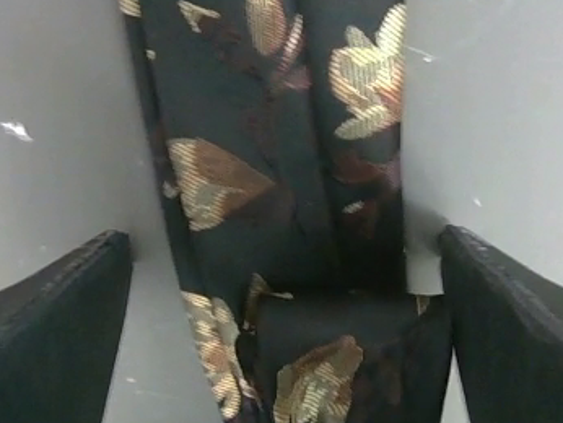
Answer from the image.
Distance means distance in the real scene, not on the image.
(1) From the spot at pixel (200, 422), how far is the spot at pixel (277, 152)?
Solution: 8.1 centimetres.
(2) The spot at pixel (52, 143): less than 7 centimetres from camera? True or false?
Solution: False.
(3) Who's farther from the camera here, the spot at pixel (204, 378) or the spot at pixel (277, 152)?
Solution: The spot at pixel (204, 378).
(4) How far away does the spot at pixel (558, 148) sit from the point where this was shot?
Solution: 13.9 centimetres.
